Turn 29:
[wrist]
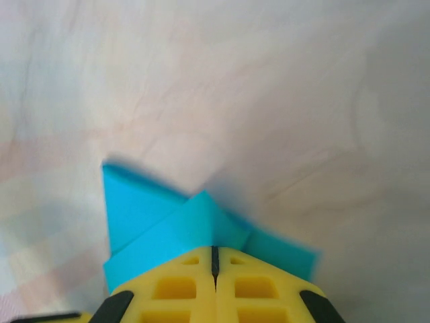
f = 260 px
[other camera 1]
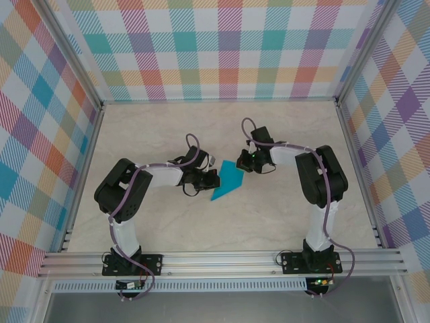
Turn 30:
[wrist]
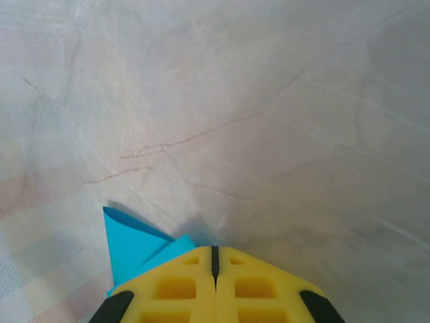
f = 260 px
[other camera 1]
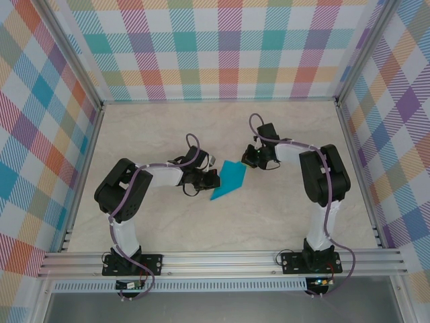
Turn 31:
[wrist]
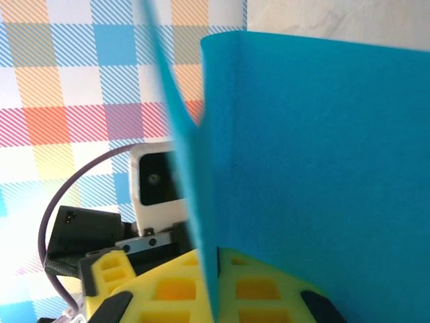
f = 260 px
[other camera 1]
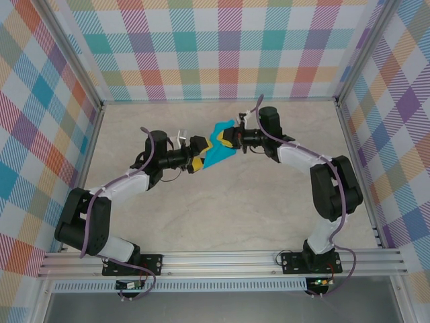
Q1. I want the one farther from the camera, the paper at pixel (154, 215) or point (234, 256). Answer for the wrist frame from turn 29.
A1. Looks like the paper at pixel (154, 215).

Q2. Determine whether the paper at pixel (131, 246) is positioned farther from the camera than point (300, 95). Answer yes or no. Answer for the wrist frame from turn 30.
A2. Yes

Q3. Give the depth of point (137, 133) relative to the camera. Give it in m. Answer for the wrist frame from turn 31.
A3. I'd say 0.662 m.

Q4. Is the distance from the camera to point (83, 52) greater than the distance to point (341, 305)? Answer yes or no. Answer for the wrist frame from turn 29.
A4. Yes

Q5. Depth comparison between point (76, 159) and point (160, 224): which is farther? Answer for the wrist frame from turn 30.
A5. Point (76, 159) is more distant.

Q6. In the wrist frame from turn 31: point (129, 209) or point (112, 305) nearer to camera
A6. Going with point (112, 305).

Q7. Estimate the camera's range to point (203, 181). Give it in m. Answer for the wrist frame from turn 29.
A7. The depth is 0.091 m.

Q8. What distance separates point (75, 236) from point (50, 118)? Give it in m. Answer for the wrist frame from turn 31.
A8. That's roughly 0.480 m.

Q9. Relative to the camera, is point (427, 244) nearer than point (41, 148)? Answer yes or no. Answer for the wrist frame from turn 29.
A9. Yes

